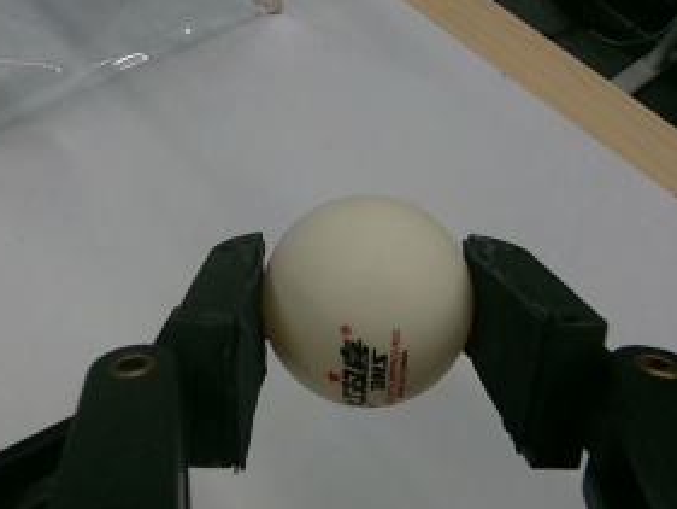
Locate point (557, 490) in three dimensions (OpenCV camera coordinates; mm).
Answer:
(89, 96, 216)

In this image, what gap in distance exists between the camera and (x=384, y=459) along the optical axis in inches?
8.27

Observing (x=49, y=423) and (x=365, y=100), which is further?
(x=365, y=100)

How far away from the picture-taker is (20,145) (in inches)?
10.04

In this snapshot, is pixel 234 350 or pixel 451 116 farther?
pixel 451 116

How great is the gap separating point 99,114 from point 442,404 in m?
0.226

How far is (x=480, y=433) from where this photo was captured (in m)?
0.222

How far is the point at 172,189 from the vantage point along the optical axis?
0.257m

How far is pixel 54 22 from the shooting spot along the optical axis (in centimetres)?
30.4

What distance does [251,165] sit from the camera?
27.3cm

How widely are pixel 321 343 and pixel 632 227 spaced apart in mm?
273

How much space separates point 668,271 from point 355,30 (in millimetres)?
237

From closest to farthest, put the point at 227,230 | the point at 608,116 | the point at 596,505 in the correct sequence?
the point at 596,505 → the point at 227,230 → the point at 608,116

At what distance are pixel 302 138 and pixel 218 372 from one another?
232mm

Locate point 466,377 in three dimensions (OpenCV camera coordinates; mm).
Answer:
(56, 54, 234)

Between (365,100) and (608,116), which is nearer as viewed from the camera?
(365,100)

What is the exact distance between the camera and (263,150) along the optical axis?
280 millimetres

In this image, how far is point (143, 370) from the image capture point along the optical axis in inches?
2.63

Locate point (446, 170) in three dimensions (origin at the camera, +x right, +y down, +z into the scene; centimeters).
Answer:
(6.1, -4.7, 29.6)

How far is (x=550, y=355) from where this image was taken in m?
0.072

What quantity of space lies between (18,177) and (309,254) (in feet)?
0.730

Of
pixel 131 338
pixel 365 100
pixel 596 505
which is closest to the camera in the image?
pixel 596 505

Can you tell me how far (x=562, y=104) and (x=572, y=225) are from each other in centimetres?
12.7
